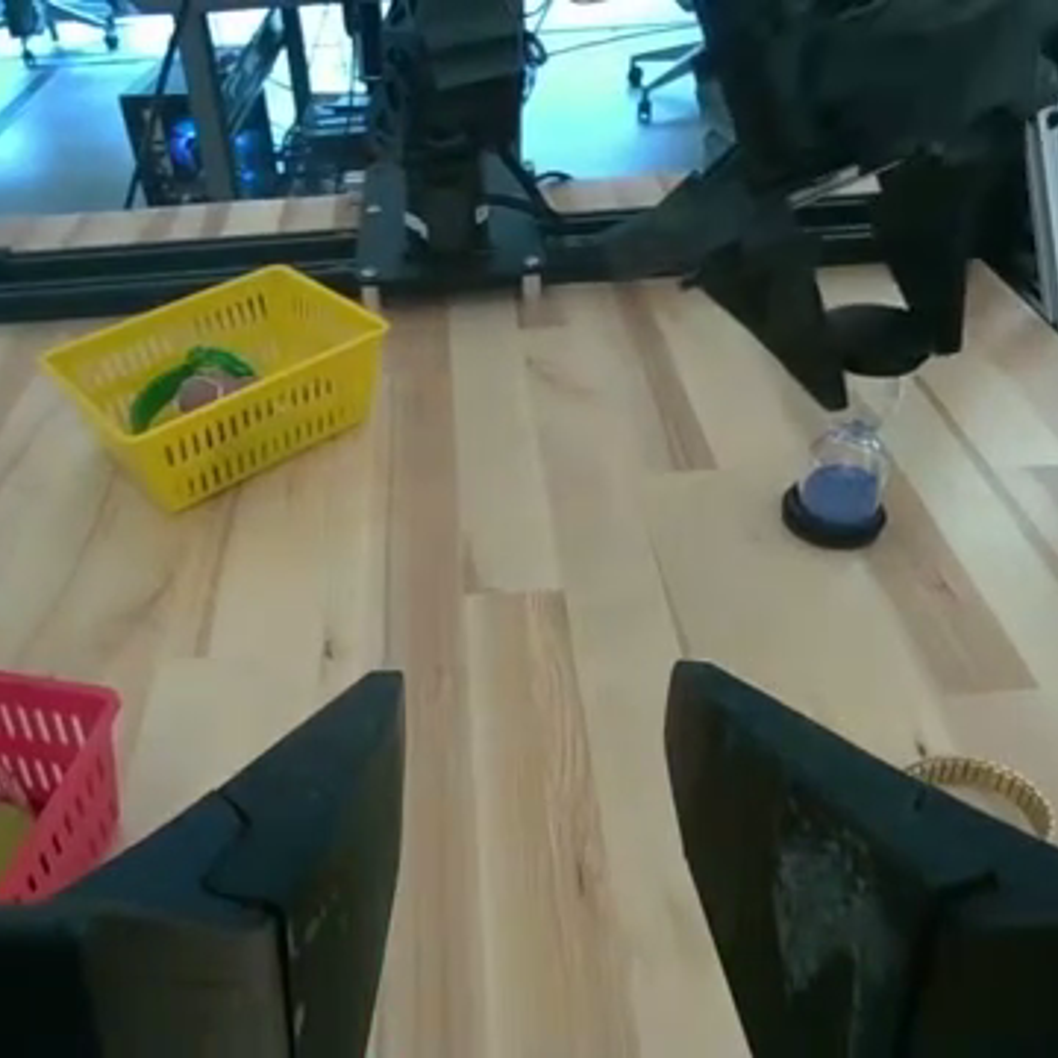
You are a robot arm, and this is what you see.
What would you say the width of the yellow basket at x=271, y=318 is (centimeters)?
15.6 cm
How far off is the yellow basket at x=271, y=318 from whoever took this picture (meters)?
0.569 m
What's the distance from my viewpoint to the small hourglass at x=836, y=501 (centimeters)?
43.2 cm
